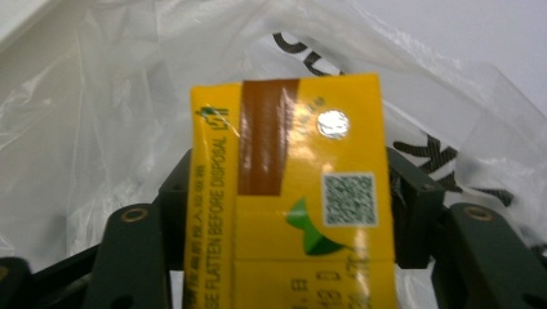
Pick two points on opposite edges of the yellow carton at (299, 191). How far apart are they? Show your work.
Physical size: about 3.4 cm
Opposite edges: (190, 191), (387, 191)
Size in pixels = 387 - 190 = 197 px
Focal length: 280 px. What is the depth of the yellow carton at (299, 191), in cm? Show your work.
Depth = focal length * physical size / size in pixels = 280 * 3.4 / 197 = 4.8 cm
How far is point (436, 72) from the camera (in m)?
0.160
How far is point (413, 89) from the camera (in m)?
0.154
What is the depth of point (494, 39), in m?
0.168
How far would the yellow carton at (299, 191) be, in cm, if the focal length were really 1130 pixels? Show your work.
Depth = focal length * physical size / size in pixels = 1130 * 3.4 / 197 = 19.5 cm
